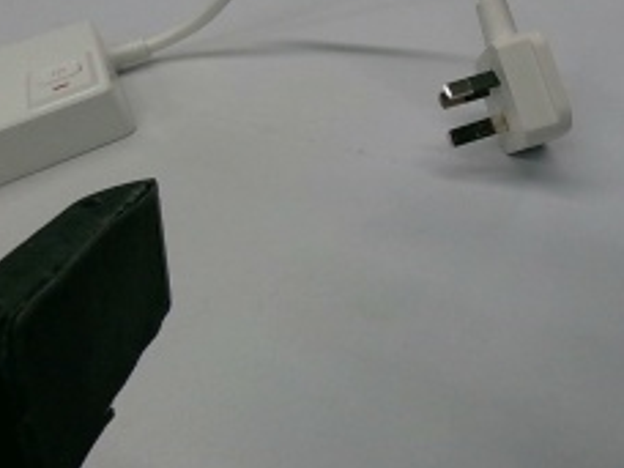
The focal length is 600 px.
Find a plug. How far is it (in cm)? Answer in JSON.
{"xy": [515, 80], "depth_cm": 19.6}
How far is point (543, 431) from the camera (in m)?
0.140
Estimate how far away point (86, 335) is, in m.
0.071
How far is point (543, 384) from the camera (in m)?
0.148
